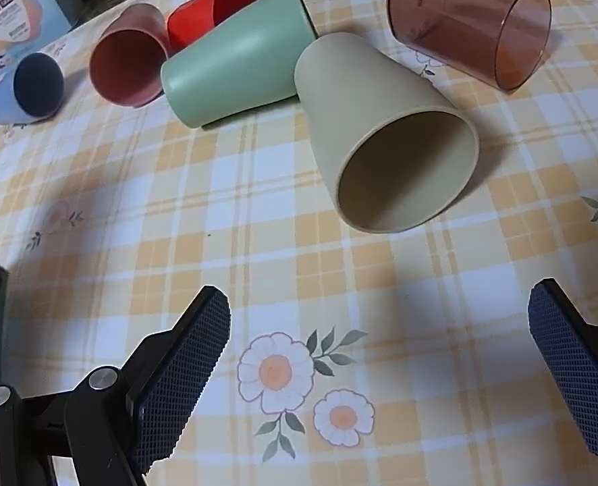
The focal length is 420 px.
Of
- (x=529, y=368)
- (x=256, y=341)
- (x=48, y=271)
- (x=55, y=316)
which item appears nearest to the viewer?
(x=529, y=368)

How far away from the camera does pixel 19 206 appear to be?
1.079ft

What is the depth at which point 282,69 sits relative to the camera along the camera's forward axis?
0.237 meters

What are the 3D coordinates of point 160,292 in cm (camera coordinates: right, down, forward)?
(-8.1, 3.0, 23.4)

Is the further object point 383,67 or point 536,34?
point 536,34

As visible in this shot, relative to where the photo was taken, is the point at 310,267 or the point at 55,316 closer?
the point at 310,267

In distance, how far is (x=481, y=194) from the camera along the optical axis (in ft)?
0.658

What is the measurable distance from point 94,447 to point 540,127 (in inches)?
9.85

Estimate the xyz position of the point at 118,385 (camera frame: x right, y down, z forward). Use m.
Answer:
(-0.039, 0.031, 0.079)

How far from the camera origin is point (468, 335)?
0.172 meters

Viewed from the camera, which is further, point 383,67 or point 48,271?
point 48,271

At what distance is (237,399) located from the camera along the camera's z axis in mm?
192

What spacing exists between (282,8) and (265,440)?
0.233 meters

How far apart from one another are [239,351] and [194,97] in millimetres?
158

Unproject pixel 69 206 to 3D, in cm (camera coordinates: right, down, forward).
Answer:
(-18.7, -2.2, 30.1)

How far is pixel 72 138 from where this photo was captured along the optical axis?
0.348 metres

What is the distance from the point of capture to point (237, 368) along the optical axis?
19.9cm

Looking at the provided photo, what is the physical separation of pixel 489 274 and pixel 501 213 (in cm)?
3.4

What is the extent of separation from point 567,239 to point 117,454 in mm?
201

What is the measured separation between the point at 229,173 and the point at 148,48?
176mm

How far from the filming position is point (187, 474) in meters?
0.180

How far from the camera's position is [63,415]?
7.4cm

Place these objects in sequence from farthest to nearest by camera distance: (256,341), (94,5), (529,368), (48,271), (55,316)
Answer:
(94,5), (48,271), (55,316), (256,341), (529,368)
